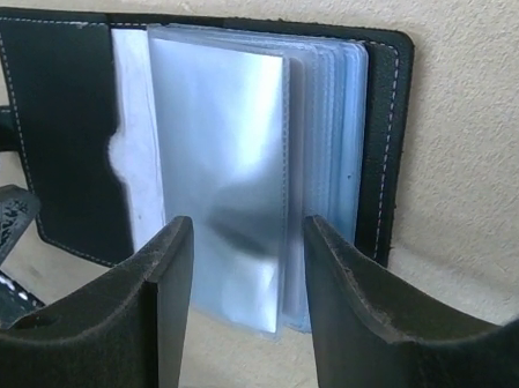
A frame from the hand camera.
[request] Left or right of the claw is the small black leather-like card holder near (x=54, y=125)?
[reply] Confirmed: left.
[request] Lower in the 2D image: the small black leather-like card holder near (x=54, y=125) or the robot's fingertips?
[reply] In the 2D image, the robot's fingertips appear lower than the small black leather-like card holder near (x=54, y=125).
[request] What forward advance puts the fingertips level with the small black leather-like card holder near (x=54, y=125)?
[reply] Around 2.3 inches forward.
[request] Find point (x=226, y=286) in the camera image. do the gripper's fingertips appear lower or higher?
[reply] The gripper's fingertips are higher in the camera image.
